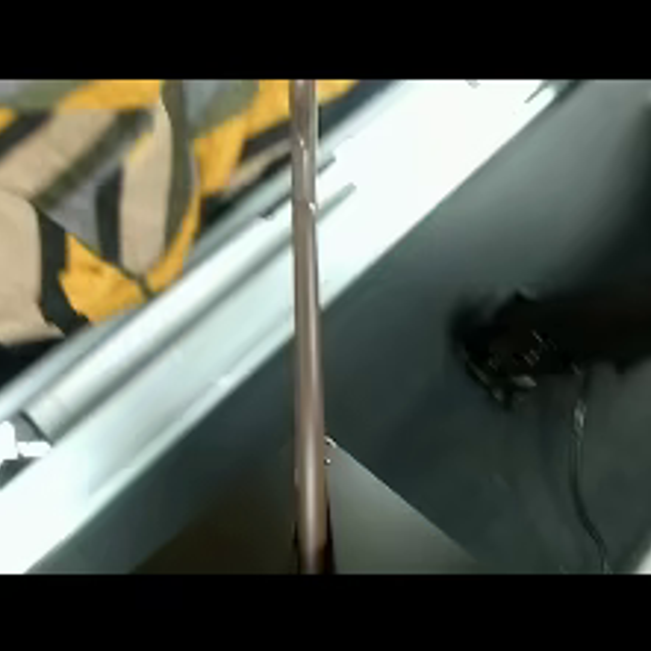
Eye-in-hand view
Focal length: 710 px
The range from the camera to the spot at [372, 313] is 0.431 m.
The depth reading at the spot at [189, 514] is 0.371 m.
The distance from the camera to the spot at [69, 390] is 0.365 m.
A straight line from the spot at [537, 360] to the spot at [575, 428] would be 0.105 m long.
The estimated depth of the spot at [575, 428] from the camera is 0.482 m.
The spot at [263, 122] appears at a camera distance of 0.421 m.
